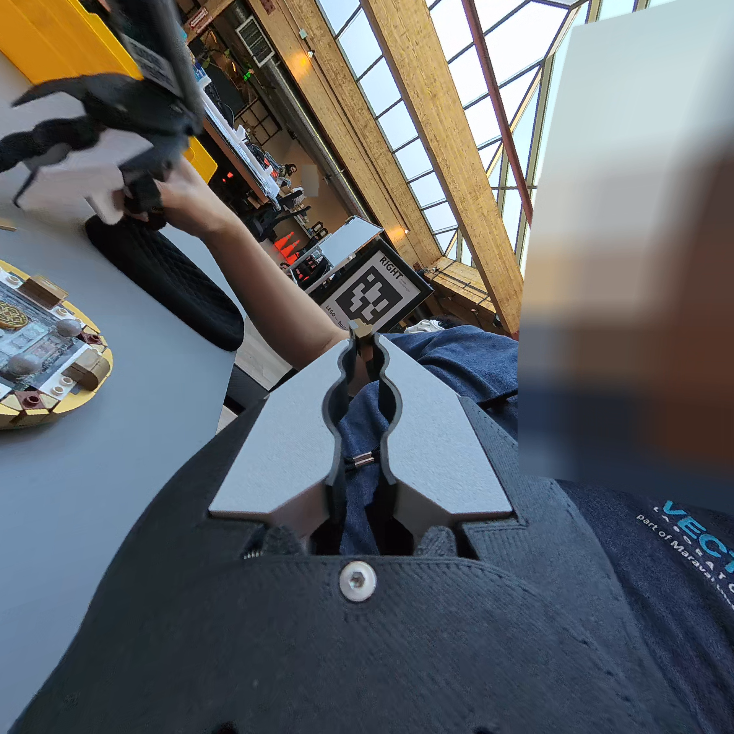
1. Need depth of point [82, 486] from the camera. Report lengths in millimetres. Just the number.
148
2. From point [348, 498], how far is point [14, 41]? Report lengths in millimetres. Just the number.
642
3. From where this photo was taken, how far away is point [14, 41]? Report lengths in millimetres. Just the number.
364
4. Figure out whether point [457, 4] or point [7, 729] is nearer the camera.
point [7, 729]
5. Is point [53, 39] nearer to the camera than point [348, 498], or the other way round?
point [348, 498]
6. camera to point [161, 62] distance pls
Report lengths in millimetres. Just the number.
244
